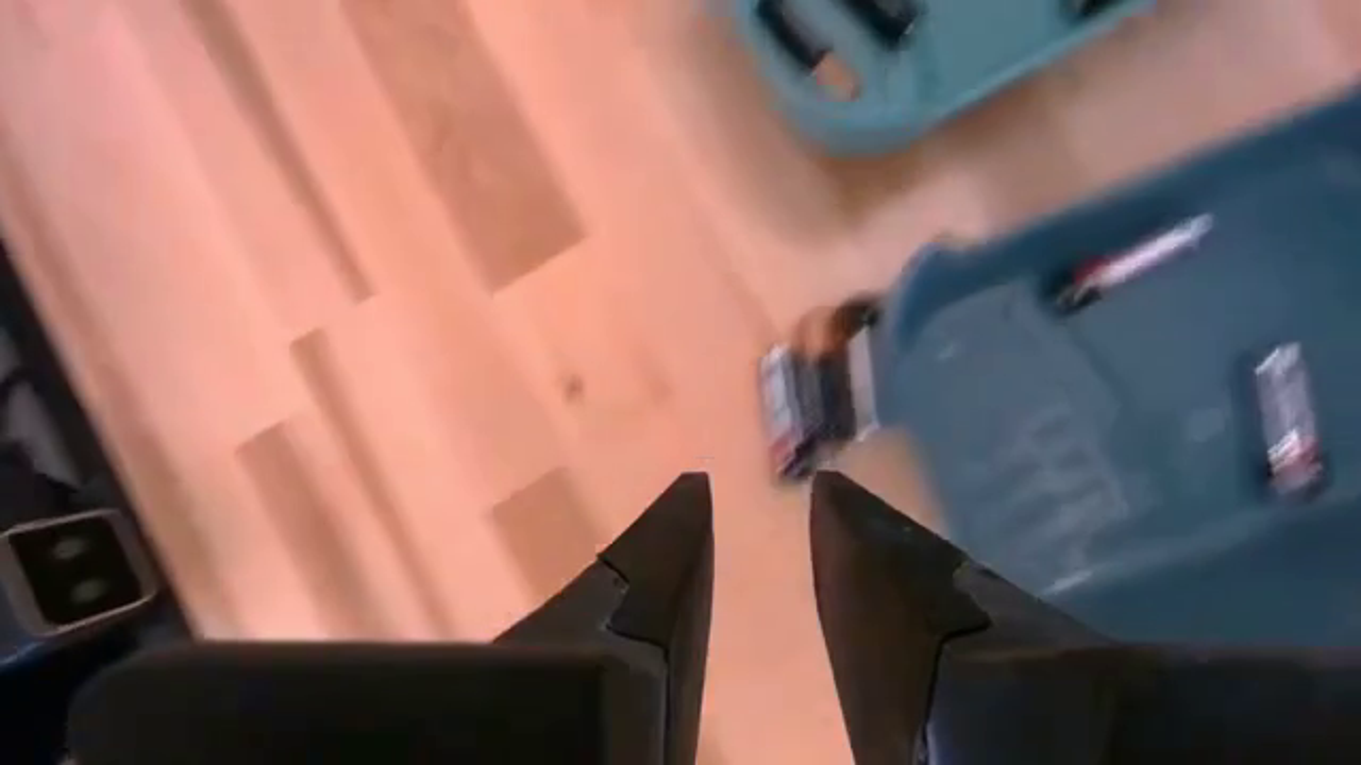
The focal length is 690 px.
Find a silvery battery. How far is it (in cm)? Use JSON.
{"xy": [1298, 466], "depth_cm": 22.9}
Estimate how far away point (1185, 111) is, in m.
0.240
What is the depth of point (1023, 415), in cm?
24.6
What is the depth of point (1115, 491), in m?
0.241
